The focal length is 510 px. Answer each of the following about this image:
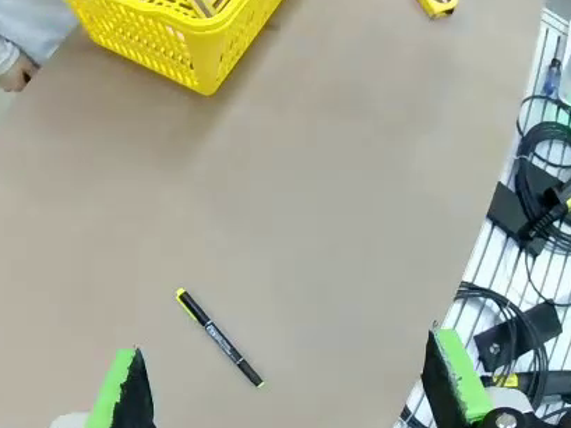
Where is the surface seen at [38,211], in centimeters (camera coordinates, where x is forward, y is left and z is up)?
(54.2, 28.8, 0.2)

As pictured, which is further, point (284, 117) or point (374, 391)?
point (284, 117)

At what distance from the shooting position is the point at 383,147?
0.608m

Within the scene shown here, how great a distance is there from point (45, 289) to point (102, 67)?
29.2 cm

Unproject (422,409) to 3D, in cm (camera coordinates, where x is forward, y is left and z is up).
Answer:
(64.6, -19.1, -26.8)

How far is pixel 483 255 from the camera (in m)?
0.737

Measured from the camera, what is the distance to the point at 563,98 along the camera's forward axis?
837 mm

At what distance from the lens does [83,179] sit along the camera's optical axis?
559 mm

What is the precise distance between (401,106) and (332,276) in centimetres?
23.9

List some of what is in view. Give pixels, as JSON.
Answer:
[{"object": "basket", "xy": [159, 38]}]

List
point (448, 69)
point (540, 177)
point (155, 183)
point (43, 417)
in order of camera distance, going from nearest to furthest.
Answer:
point (43, 417) → point (155, 183) → point (448, 69) → point (540, 177)

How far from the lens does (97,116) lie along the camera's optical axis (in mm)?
585

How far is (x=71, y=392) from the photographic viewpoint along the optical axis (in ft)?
1.593

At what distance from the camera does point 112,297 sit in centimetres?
52.2

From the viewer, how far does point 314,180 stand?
58.5 centimetres

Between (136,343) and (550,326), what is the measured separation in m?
0.596

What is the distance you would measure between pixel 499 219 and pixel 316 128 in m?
0.343

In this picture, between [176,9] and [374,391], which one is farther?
[176,9]
